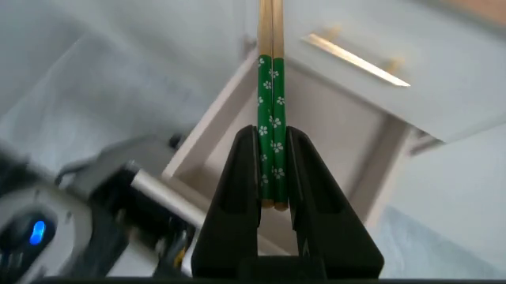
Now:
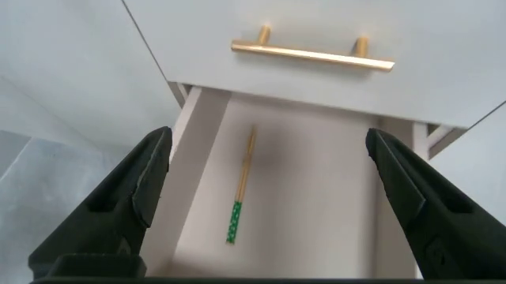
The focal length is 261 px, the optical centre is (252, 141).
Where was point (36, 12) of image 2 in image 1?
out of view
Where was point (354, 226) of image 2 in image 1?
[341, 180]
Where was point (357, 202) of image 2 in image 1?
[350, 164]
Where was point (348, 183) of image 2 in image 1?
[348, 149]
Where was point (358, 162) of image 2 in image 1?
[363, 135]
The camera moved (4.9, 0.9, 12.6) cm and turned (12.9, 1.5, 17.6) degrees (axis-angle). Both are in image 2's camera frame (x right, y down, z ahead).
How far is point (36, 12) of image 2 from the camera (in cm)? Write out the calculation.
In image 1: out of view, so can't triangulate
Depth by eye: about 27.3 cm
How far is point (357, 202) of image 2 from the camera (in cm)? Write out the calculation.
In image 1: (350, 164)
Lens distortion: small
With the camera's turn undone = (350, 164) rotated by (-12.9, -1.5, -17.6) degrees = (357, 193)
Shift in y = 193 - 202 = -9 px, too small to triangulate
Depth by eye: about 47.4 cm
